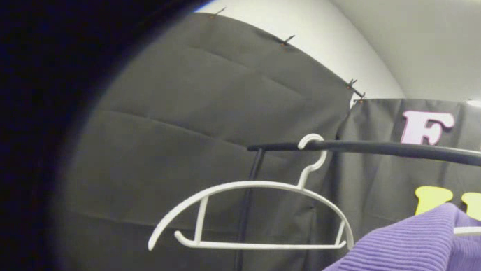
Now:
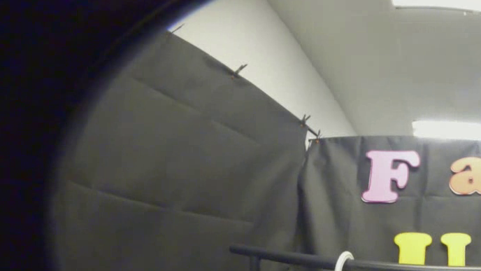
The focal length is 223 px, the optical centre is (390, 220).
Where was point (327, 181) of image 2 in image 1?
[364, 135]
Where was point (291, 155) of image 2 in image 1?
[334, 110]
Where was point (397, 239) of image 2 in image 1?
[418, 190]
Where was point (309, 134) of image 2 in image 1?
[354, 95]
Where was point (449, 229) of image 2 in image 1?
[473, 189]
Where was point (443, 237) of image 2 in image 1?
[464, 196]
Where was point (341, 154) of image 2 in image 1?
[381, 112]
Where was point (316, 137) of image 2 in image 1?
[360, 98]
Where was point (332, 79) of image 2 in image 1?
[386, 52]
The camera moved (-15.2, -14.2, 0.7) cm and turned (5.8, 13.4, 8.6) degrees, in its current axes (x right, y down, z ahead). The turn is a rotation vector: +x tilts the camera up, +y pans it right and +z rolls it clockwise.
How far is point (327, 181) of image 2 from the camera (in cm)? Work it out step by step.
In image 1: (364, 135)
Lens distortion: too large to triangulate
Depth by eye ~ 111.2 cm
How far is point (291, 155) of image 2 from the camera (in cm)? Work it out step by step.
In image 1: (334, 110)
Lens distortion: too large to triangulate
Depth by eye ~ 107.8 cm
